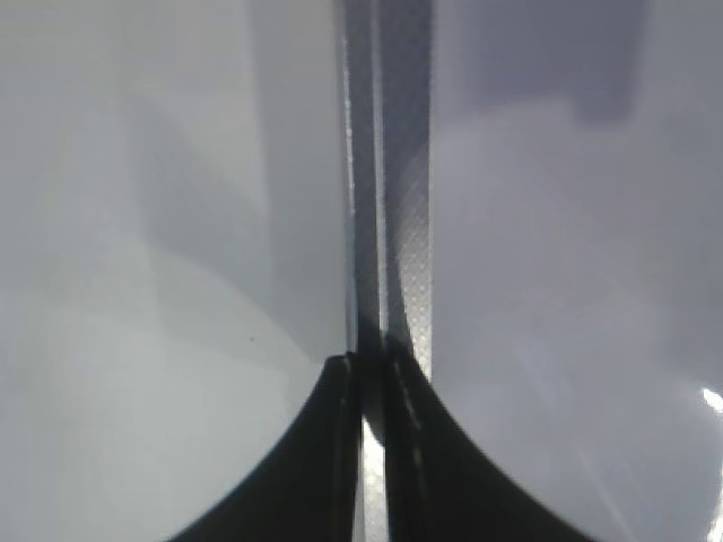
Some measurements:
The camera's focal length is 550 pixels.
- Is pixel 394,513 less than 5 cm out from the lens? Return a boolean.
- False
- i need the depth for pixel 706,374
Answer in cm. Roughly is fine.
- 13 cm.
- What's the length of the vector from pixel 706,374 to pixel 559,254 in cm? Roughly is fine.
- 5 cm.
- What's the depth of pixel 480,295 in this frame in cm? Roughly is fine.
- 12 cm.
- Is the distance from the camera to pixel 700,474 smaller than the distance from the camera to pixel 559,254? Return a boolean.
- False
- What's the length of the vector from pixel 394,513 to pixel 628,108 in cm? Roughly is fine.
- 8 cm.
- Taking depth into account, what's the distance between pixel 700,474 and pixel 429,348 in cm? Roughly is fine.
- 8 cm.
